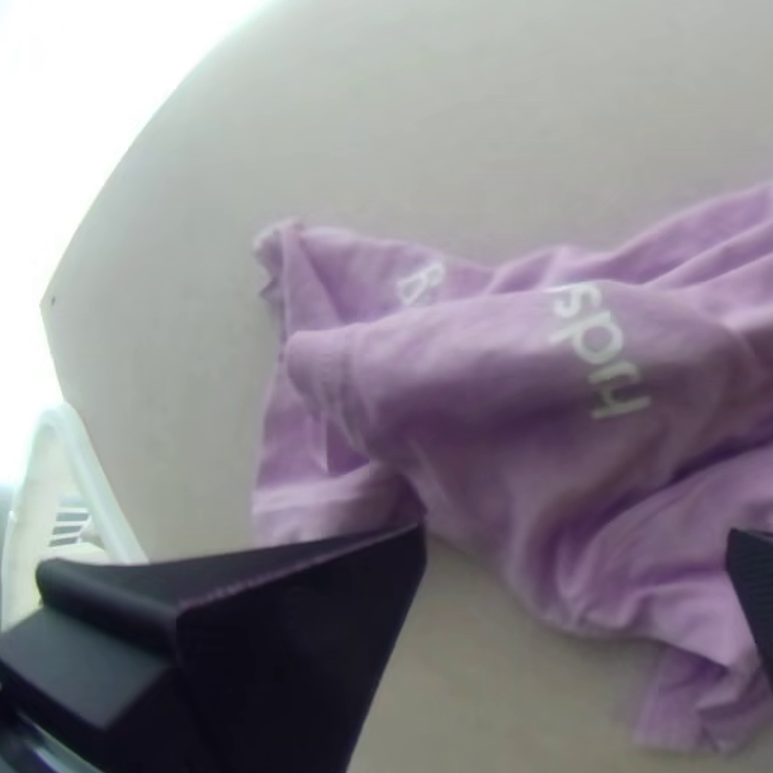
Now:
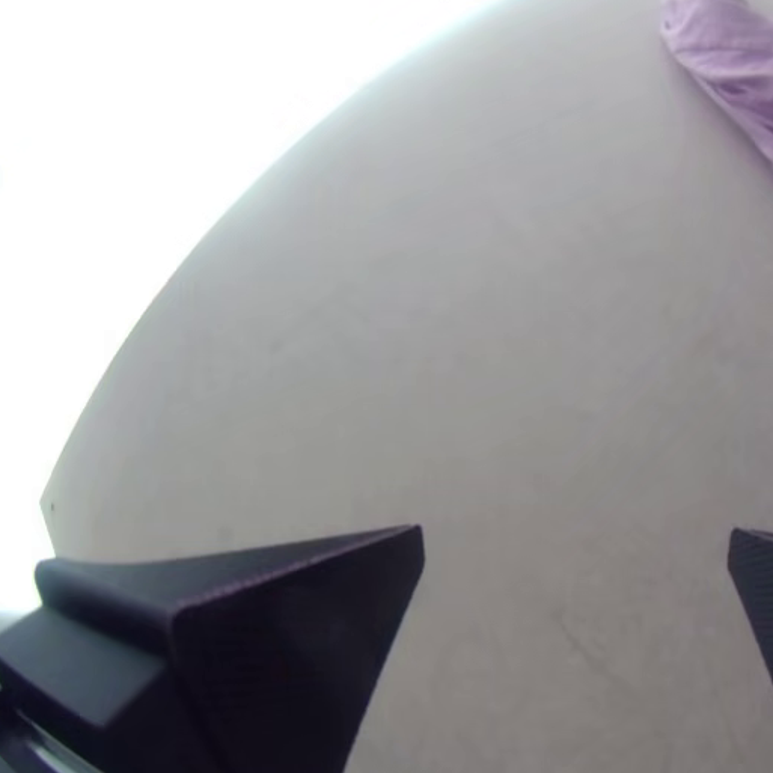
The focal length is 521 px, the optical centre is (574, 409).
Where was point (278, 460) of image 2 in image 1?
[330, 153]
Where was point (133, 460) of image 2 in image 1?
[154, 208]
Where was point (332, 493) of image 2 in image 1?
[392, 171]
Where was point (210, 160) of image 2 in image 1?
out of view
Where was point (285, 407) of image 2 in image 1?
[345, 106]
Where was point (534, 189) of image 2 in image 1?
out of view
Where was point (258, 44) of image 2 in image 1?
out of view
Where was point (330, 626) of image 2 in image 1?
on the gripper
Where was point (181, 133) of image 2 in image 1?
out of view
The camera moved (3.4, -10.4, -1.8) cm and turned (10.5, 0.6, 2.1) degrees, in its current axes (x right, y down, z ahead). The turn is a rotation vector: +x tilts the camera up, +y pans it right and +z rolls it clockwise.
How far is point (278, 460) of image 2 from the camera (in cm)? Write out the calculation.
Same point in image 1: (330, 153)
Lens distortion: too large to triangulate
Depth by eye ≈ 24.0 cm
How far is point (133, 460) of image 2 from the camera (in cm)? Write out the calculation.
Same point in image 1: (154, 208)
Lens distortion: too large to triangulate
Depth by eye ≈ 25.1 cm
